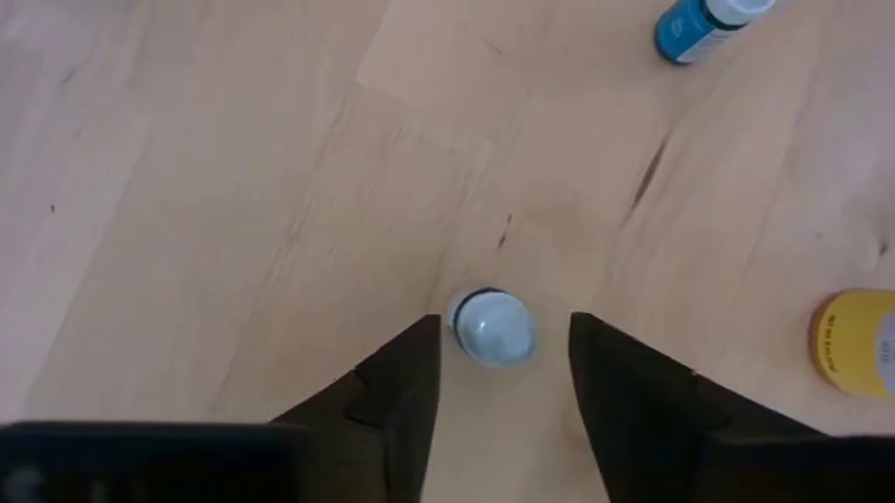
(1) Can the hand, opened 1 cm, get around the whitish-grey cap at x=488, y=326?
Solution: Nope
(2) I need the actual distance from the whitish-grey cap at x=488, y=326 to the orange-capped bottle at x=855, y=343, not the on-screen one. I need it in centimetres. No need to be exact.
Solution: approx 12 cm
